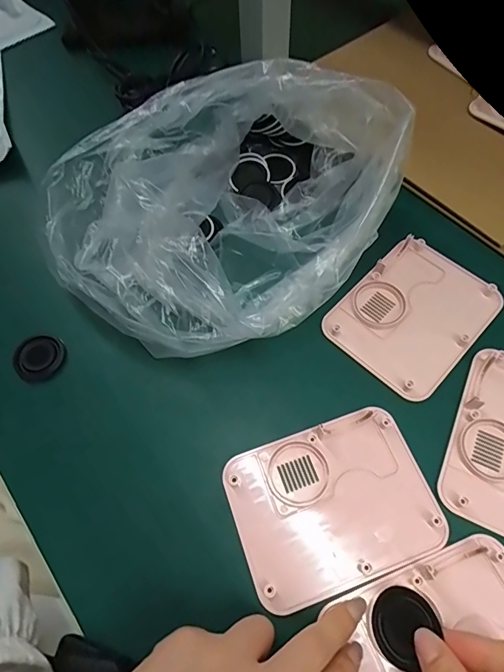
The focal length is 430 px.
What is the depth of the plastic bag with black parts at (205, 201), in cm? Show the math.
Edges: (41, 187), (400, 187)
True size ≈ 28.2 cm
Size in pixels = 400 - 41 = 359 px
Depth = focal length * true size / size in pixels = 430 * 28.2 / 359 = 33.8 cm
